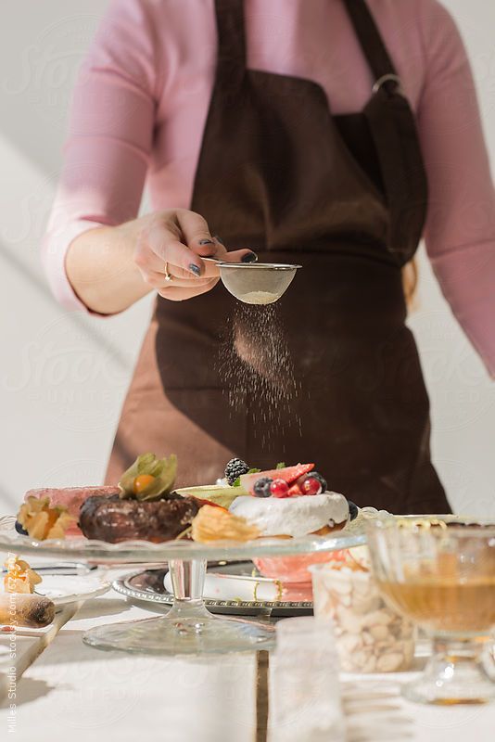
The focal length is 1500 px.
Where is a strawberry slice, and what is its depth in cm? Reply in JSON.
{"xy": [277, 475], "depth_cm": 109.0}
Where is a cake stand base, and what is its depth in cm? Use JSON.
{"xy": [184, 624], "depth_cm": 101.3}
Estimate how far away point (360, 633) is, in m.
0.91
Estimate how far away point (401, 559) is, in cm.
85.2
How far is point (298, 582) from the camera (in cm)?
109.5
